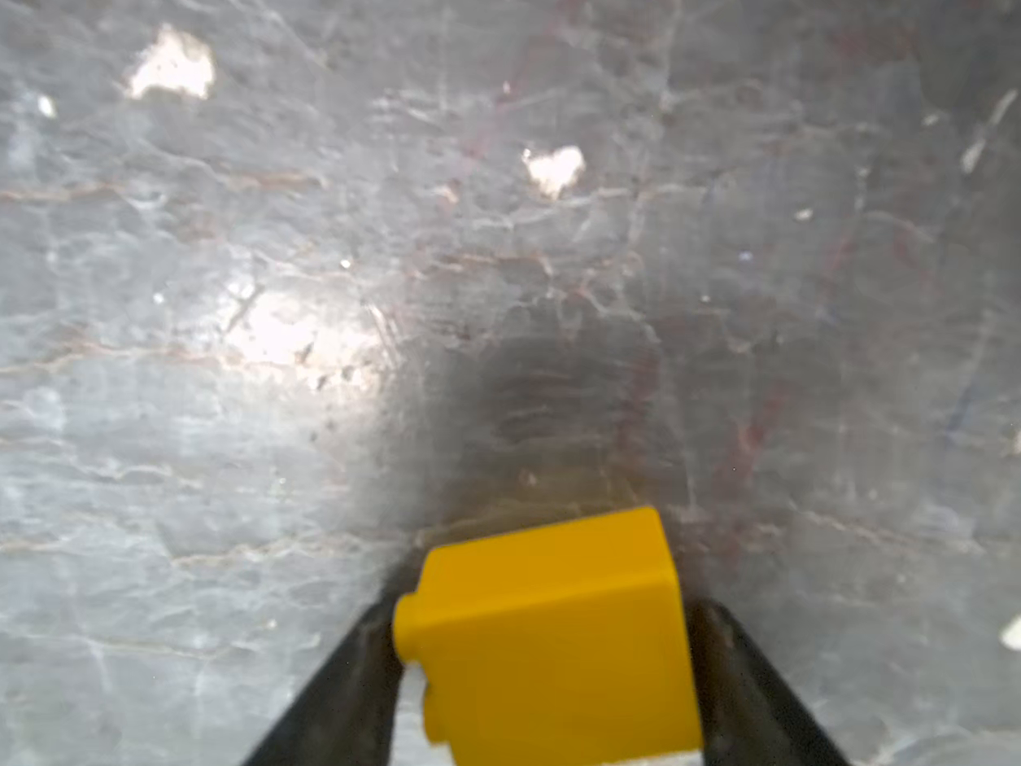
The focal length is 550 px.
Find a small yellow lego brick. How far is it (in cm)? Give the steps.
Location: (540, 625)
Opposite edges: (427, 674), (684, 625)
Size in pixels = sqrt((684 - 427)**2 + (674 - 625)**2) = 262 px
Physical size ~ 3.9 cm
Distance = focal length * physical size / size in pixels = 550 * 3.9 / 262 = 8.2 cm
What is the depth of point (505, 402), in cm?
8.5
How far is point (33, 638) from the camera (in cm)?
9.6
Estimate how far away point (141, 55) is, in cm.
7.1
